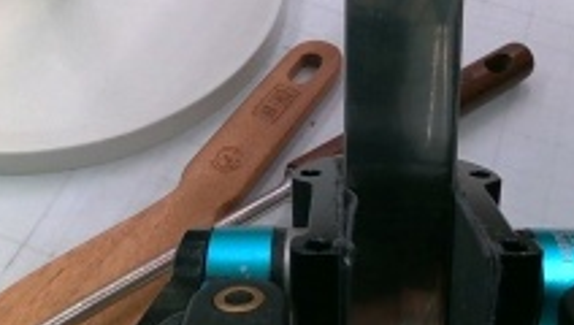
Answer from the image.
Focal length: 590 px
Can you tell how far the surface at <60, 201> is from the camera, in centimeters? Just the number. 22.4
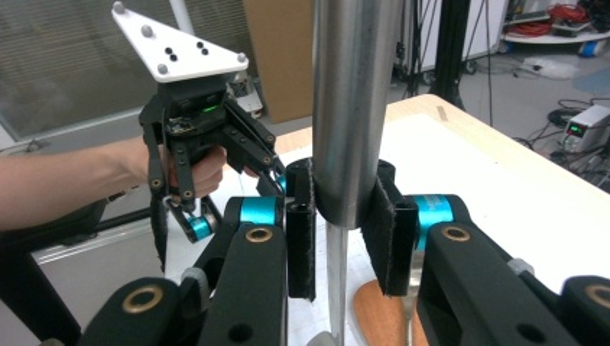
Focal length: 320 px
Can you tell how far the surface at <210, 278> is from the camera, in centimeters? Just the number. 6.9
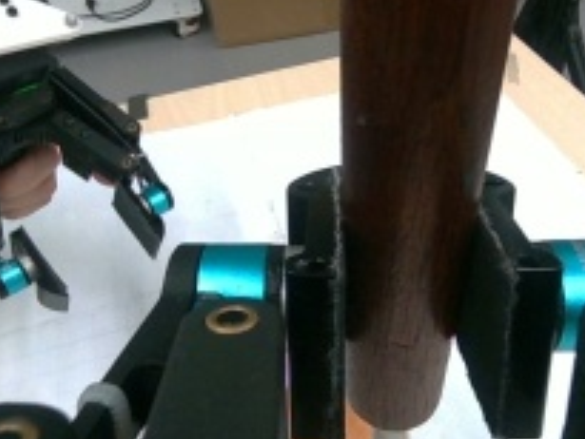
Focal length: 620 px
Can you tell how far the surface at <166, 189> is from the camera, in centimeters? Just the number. 34.1
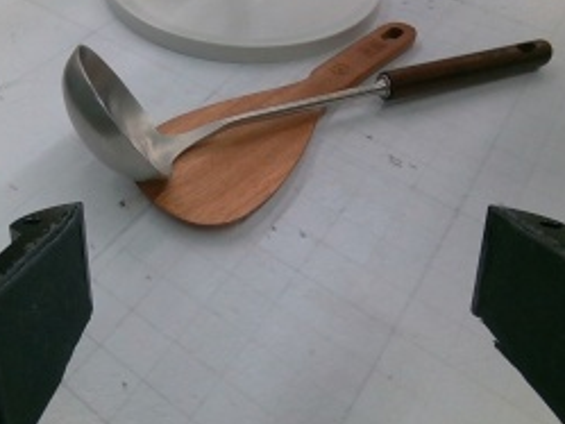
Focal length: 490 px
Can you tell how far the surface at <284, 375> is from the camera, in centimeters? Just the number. 19.7
